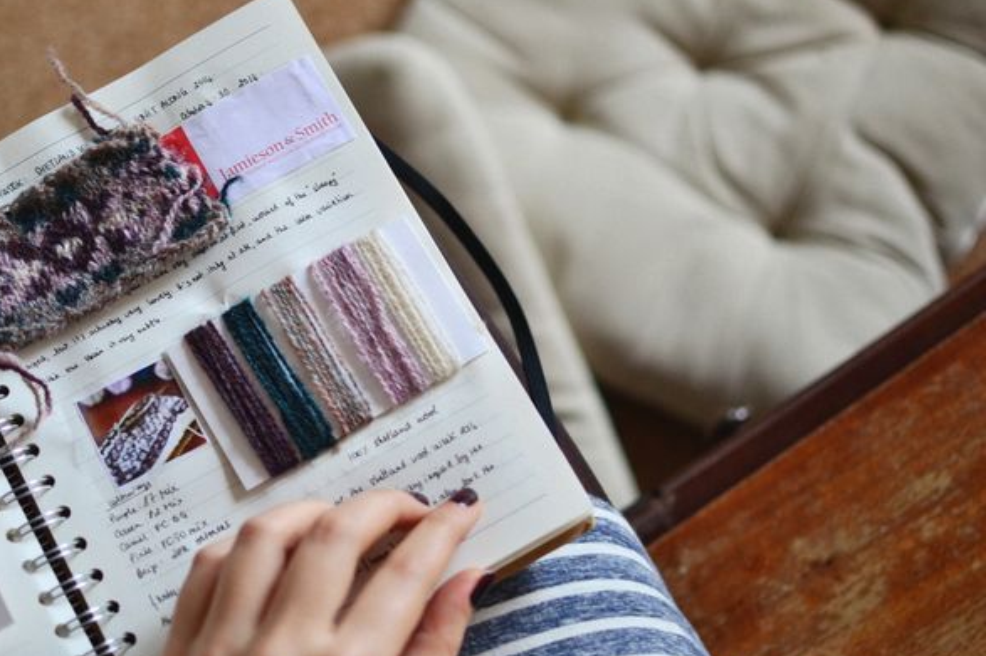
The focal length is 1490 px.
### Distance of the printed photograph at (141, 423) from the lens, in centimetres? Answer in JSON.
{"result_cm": 49.0}

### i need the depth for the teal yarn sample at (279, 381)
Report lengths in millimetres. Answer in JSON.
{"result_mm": 485}

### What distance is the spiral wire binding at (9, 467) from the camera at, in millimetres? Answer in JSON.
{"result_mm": 489}

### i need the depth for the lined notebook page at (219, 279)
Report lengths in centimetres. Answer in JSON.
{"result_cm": 49.8}

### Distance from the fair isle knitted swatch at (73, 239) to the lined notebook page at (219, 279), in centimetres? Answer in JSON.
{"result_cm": 5.0}

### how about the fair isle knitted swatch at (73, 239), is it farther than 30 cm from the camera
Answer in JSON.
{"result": true}

